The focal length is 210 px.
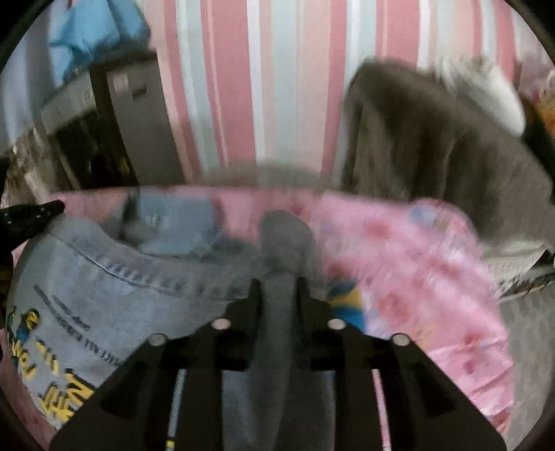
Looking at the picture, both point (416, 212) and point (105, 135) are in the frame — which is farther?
point (105, 135)

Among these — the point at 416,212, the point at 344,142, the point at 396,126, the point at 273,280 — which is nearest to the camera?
the point at 273,280

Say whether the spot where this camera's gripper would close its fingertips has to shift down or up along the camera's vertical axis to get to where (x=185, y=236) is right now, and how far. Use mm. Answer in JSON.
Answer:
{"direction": "up", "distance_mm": 28}

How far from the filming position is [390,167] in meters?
0.323

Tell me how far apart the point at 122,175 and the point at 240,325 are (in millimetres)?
617

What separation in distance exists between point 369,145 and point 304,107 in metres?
0.260

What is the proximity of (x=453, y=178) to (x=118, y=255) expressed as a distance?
1.381 feet

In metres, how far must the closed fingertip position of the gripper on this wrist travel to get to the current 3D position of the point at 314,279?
0.024

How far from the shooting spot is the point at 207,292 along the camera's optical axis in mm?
147

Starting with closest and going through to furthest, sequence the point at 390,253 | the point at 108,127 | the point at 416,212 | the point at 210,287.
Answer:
the point at 210,287
the point at 390,253
the point at 416,212
the point at 108,127

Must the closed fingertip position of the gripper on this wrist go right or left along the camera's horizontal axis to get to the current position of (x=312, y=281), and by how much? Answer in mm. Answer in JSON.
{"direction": "right", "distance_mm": 21}

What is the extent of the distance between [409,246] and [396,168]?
0.154 m

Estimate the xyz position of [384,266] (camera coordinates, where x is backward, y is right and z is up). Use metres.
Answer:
(-0.197, 0.110, -0.040)

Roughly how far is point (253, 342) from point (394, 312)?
14.9 cm

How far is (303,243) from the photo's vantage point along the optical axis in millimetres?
159

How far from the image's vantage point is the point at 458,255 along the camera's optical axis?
0.195 meters

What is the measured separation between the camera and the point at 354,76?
50.3 centimetres

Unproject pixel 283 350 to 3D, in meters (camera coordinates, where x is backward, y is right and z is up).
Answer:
(-0.088, 0.003, -0.057)

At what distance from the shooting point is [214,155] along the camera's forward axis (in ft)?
2.560

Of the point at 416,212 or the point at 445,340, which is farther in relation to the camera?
the point at 416,212

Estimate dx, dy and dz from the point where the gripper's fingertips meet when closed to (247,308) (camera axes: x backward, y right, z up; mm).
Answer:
(38, -15, 0)

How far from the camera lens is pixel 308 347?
71mm

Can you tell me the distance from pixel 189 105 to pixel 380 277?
30.55 inches

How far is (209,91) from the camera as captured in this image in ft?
1.923

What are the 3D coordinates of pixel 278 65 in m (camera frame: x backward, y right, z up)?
(-0.508, 0.002, 0.494)

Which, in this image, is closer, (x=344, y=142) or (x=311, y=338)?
(x=311, y=338)

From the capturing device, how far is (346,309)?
115mm
